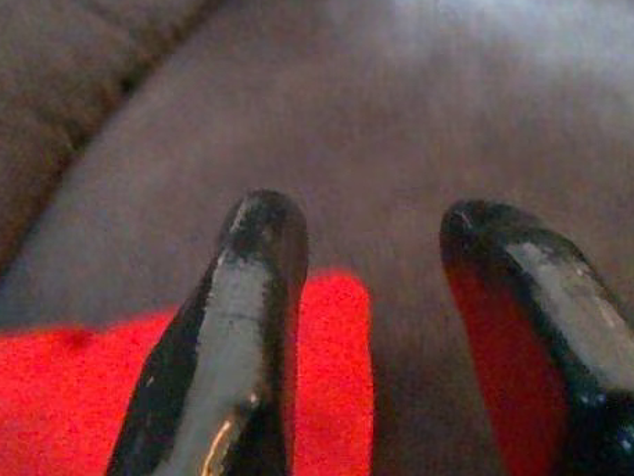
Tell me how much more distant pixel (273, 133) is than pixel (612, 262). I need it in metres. 0.070
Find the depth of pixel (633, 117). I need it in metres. 0.239
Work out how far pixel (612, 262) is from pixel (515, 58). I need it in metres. 0.130
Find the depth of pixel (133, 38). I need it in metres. 0.311
